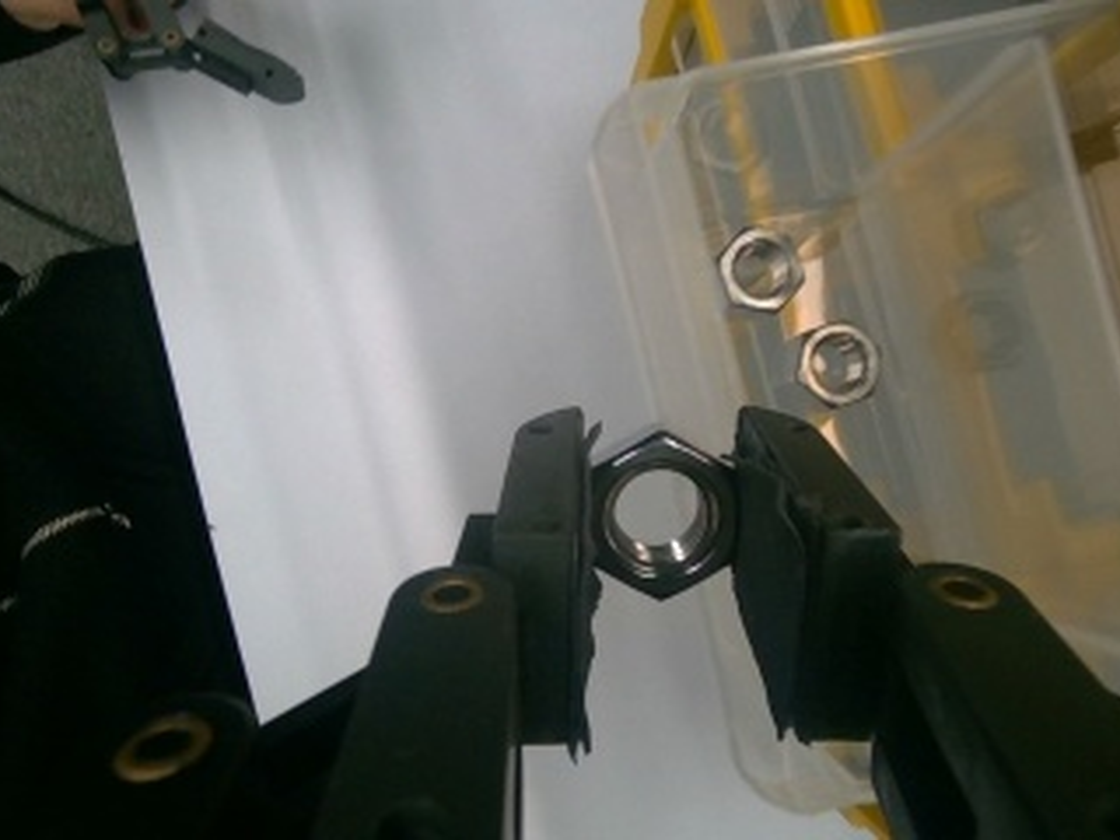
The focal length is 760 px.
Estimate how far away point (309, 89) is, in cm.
40.8
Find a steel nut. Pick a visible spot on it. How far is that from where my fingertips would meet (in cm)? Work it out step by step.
Where the fingertips would meet: at (653, 464), depth: about 11.2 cm
Steel nut: at (659, 568), depth: about 10.3 cm
Ahead = object depth - fingertip depth = 10.3 - 11.2 = -0.9 cm
Right of the fingertips: about 0.0 cm
Down from the fingertips: about 1.4 cm
Distance = sqrt(ahead^2 + right^2 + down^2) = sqrt((-0.9)^2 + 0.0^2 + 1.4^2) = 1.7 cm
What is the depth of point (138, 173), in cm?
39.4
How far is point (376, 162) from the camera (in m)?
0.41
